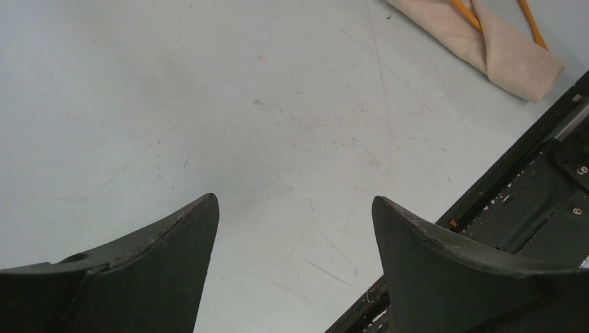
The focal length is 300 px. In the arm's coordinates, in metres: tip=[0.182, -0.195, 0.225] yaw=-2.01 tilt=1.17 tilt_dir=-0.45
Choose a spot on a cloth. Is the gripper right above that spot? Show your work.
Cloth: pixel (520, 66)
Where the gripper would land: (289, 234)
Offset right in the picture ≈ 0.311 m
Offset up in the picture ≈ 0.219 m
Picture right, in the arm's axes = (cos(yaw), sin(yaw)) = (cos(-2.01), sin(-2.01)) = (-0.425, -0.905)
Picture up, in the arm's axes = (-sin(yaw), cos(yaw)) = (0.905, -0.425)
Move = offset right × picture right + offset up × picture up = 0.311 × (-0.425, -0.905) + 0.219 × (0.905, -0.425) = (0.066, -0.375) m
Goal = tip + move = (0.182, -0.195) + (0.066, -0.375) = (0.248, -0.570) m
Distance to move = √(0.066² + (-0.375)²) = 0.381 m
Lined up (within 0.02 m)? 0.381 ≥ 0.02, so no
